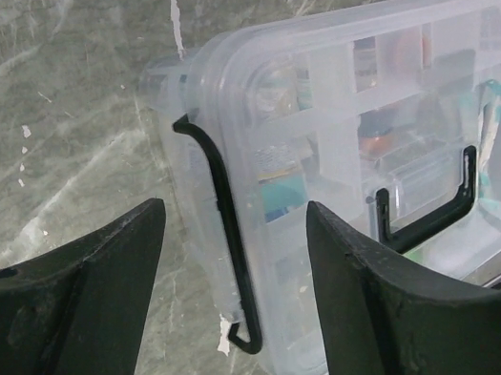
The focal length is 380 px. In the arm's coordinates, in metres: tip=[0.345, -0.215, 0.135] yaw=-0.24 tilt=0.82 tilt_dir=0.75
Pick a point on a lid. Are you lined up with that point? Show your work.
Lid: at (334, 108)
Spot straight below the gripper: (253, 210)
Error right in the image ≈ 0.031 m
Error up in the image ≈ 0.040 m
Image right, in the arm's axes = (cos(yaw), sin(yaw)) = (cos(-0.24), sin(-0.24)) = (0.971, -0.238)
Image up, in the arm's axes = (-sin(yaw), cos(yaw)) = (0.238, 0.971)
Move = error right × image right + error up × image up = 0.031 × (0.971, -0.238) + 0.040 × (0.238, 0.971) = (0.040, 0.031) m
New position = tip + move = (0.345, -0.215) + (0.040, 0.031) = (0.385, -0.184) m
Distance to move = √(0.040² + 0.031²) = 0.051 m
Lined up (within 0.02 m)? 0.051 ≥ 0.02, so no
